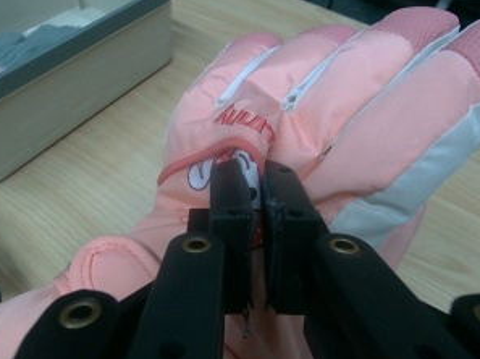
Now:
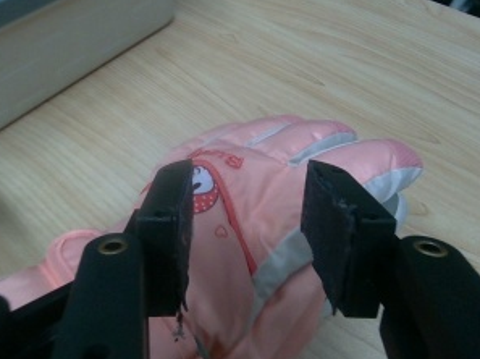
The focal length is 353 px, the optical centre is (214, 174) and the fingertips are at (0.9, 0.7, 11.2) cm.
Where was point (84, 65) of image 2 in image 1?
[96, 104]
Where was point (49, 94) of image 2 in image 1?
[65, 132]
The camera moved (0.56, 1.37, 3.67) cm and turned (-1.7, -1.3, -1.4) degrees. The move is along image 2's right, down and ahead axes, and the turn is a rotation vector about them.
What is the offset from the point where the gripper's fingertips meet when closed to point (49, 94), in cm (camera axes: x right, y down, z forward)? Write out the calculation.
In image 1: (65, 132)
Lens distortion: small
Without the rotation = (65, 132) rotated by (1.7, 1.3, 1.4) degrees = (75, 118)
Disparity in x = 75 - 49 = 26 px
Pixels from centre = 75 - 214 = -139 px
Depth = (focal length * move right - pixels from centre * move ahead) / disparity = (353 * 0.56 - (-139) * 3.67) / 26 = (197.68 - (-510.13)) / 26 = 707.81 / 26 = 27.2 cm
Right of the camera = (x - centre x) * depth / focal length = (49 - 214) * 27.2 / 353 = -12.7 cm
Down from the camera = (y - centre y) * depth / focal length = (94 - 174) * 27.2 / 353 = -6.2 cm
From the fingertips = (right, down, depth) - fingertips = (-12.7, -6.2, 27.2) - (0.9, 0.7, 11.2) = (-13.6, -6.9, 16.0) cm
If I closed now, would that point be between the fingertips? no
